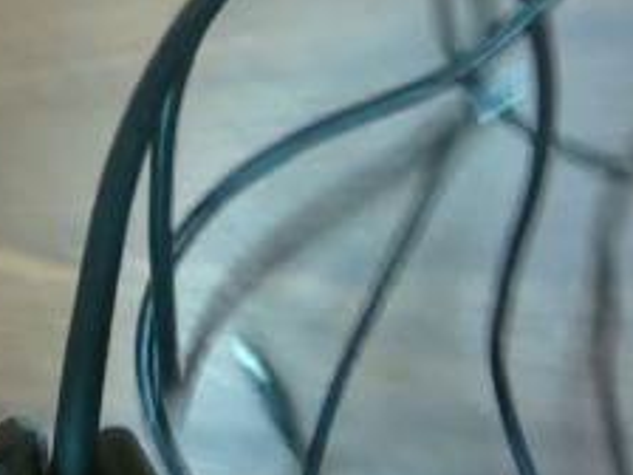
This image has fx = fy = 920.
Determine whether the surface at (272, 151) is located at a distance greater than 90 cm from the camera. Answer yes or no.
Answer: No
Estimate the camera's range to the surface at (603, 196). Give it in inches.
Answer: About 16.6 in
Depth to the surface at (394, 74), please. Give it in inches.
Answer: About 16.8 in
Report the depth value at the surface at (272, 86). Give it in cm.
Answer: About 42.9 cm
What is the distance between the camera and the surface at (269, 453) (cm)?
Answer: About 42.6 cm
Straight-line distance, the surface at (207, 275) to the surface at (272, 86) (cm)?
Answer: About 9.3 cm
